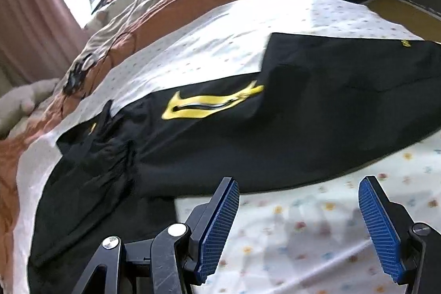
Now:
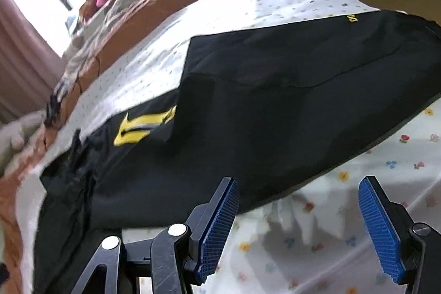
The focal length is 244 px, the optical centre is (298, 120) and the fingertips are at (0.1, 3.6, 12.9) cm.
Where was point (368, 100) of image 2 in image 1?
[423, 106]
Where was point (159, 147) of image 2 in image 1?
[235, 125]
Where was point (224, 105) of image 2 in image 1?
[316, 95]
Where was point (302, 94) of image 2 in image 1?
[374, 96]
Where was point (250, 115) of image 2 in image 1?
[338, 105]
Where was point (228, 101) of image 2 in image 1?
[320, 92]
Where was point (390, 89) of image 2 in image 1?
[437, 101]
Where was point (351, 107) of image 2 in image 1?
[411, 109]
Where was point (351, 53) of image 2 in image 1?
[407, 71]
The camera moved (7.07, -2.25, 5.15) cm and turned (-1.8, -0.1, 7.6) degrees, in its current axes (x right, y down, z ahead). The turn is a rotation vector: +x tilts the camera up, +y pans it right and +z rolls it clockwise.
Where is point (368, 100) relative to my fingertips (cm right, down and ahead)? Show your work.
Same point in image 1: (423, 106)
Lens distortion: too large to triangulate
Depth: about 16.4 cm
Right of the camera: about 4.9 cm
Down from the camera: about -1.4 cm
From the fingertips = (right, down, depth) - fingertips = (4.9, -1.4, 16.4) - (0.1, 3.6, 12.9) = (4.8, -5.0, 3.5) cm
If I closed now, would that point be between the fingertips? no
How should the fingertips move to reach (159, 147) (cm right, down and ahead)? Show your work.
Same point in image 1: (235, 125)
Lens distortion: too large to triangulate
Depth: about 21.8 cm
Right of the camera: about -14.2 cm
Down from the camera: about 2.8 cm
From the fingertips = (right, down, depth) - fingertips = (-14.2, 2.8, 21.8) - (0.1, 3.6, 12.9) = (-14.3, -0.8, 8.9) cm
If I closed now, would that point be between the fingertips? no
